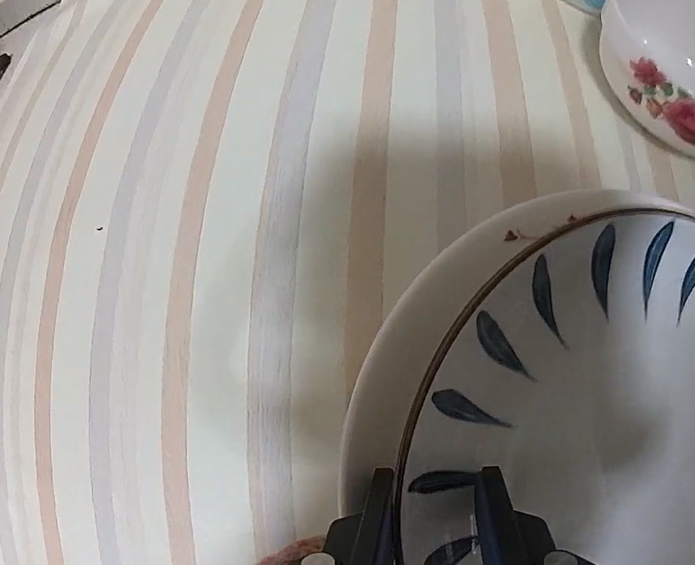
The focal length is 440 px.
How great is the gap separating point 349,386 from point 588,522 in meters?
0.10

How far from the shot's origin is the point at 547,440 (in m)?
0.12

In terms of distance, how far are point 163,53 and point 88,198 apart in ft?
0.31

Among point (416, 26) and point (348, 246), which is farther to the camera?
point (416, 26)

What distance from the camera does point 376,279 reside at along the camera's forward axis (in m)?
0.16

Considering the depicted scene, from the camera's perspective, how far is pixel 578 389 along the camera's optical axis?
0.12 m

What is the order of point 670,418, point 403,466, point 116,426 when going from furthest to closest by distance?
point 116,426 → point 670,418 → point 403,466

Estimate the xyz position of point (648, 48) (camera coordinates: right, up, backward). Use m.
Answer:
(0.119, 0.111, -0.137)

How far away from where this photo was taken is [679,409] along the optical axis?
119 mm

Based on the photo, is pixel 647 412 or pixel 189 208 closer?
pixel 647 412

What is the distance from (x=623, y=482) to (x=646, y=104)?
0.553 ft

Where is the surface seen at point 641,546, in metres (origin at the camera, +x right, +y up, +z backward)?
(0.104, -0.092, -0.109)

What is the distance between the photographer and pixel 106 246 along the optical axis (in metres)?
0.18

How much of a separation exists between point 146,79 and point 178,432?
0.618ft

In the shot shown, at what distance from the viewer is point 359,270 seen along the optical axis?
165 mm

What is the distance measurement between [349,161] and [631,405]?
5.70 inches

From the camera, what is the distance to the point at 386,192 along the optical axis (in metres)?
0.17

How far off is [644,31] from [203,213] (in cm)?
21.1

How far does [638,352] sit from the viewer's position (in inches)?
4.81

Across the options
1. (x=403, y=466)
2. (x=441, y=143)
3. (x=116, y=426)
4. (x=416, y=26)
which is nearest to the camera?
(x=403, y=466)

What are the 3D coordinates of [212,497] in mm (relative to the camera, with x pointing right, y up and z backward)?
(-54, -77, -145)

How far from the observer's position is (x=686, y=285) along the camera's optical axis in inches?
4.59
